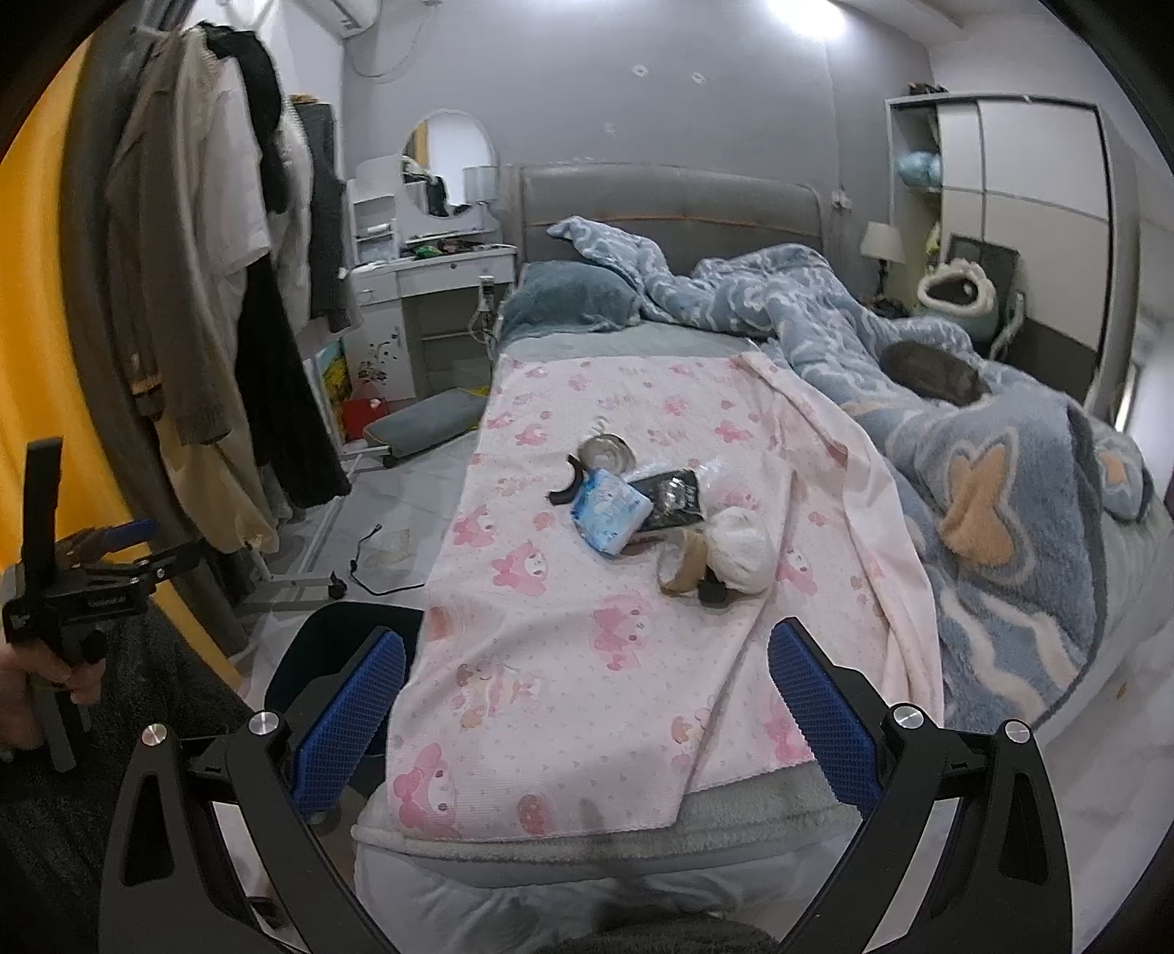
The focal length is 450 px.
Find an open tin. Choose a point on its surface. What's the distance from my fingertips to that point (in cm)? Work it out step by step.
Where the fingertips would meet: pixel (590, 618), depth ≈ 12.9 cm
Open tin: pixel (606, 452), depth ≈ 44.2 cm
Forward = object depth − fingertip depth = 44.2 − 12.9 = 31.3 cm
Right of the fingertips ≈ 1.8 cm
Down from the fingertips ≈ -7.7 cm
Straight-line distance = √(forward² + right² + down²) = √(31.3² + 1.8² + (-7.7)²) = 32.3 cm
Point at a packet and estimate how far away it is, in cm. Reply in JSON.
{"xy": [613, 514], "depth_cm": 38.3}
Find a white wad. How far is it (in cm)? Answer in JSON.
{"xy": [742, 547], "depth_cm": 29.8}
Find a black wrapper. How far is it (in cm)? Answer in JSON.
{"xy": [672, 500], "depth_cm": 38.7}
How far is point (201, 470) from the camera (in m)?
0.563
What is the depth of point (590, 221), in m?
1.433
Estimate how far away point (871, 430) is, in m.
0.437
